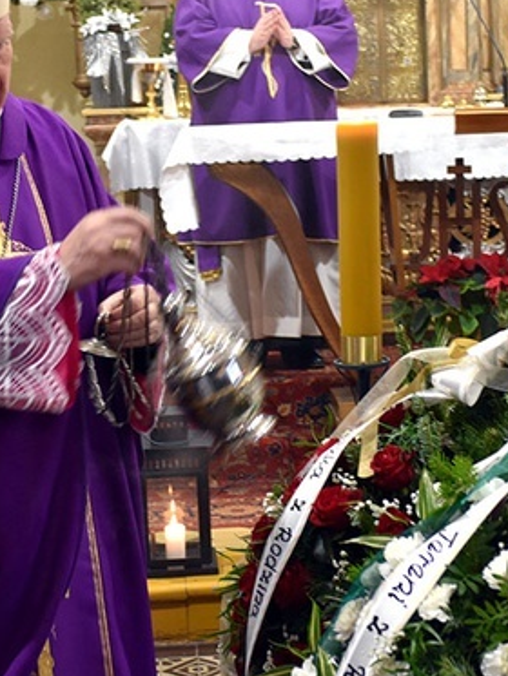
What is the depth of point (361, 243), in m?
2.252
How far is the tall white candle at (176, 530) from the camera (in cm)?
414.1
